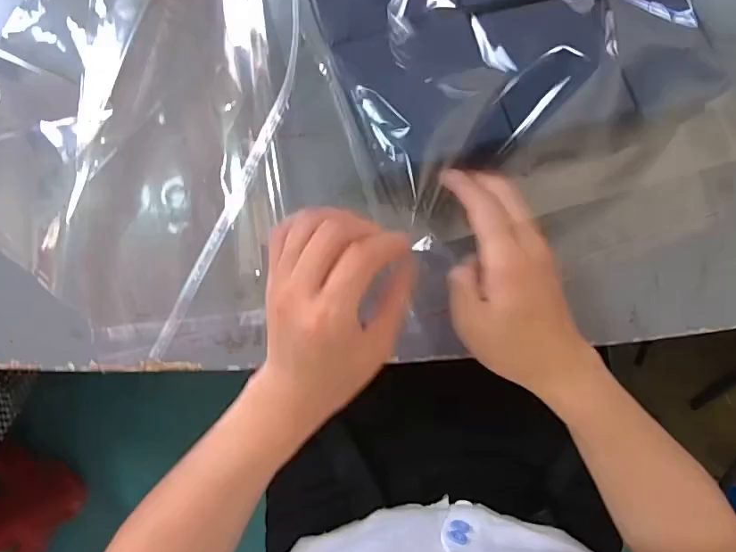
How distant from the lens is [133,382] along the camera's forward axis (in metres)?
1.07

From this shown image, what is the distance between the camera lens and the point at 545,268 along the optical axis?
1.030ft

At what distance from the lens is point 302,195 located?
0.40m

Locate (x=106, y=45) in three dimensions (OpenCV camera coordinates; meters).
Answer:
(-0.221, -0.193, 0.400)

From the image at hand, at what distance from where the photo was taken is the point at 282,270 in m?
0.30

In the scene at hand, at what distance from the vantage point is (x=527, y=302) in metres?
0.30

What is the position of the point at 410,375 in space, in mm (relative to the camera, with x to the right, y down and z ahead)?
(32, 76, 417)

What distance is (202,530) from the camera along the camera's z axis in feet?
1.05

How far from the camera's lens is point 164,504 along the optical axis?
1.054 feet

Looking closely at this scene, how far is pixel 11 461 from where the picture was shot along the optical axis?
86.4cm

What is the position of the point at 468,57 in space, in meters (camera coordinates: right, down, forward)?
(0.062, -0.136, 0.323)

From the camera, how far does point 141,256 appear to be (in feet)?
1.27
